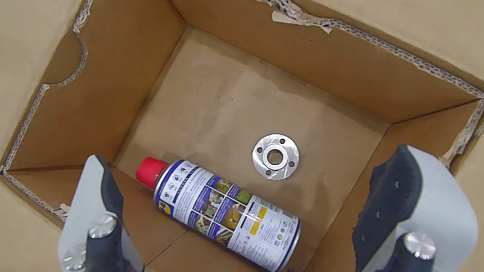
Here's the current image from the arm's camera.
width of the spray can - 0.063 meters.
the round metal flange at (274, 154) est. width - 0.058 meters.
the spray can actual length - 0.194 meters.
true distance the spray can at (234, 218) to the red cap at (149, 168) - 0.115 meters.
